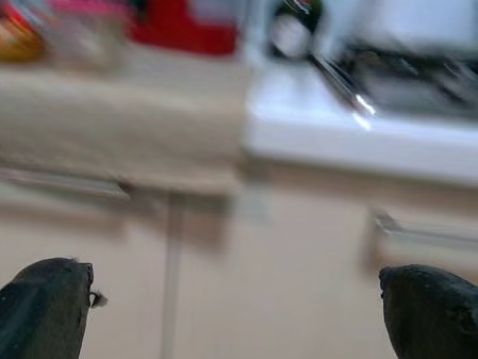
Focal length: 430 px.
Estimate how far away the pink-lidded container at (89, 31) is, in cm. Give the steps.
Actual span ≈ 7.7 cm
Endpoints: (45, 31), (126, 31)
Span in pixels = 126 - 45 = 81 px
Distance = focal length · actual span / span in pixels = 430 · 7.7 / 81 = 40.9 cm
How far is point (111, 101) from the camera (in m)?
0.373
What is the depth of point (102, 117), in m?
0.376
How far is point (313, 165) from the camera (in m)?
0.377
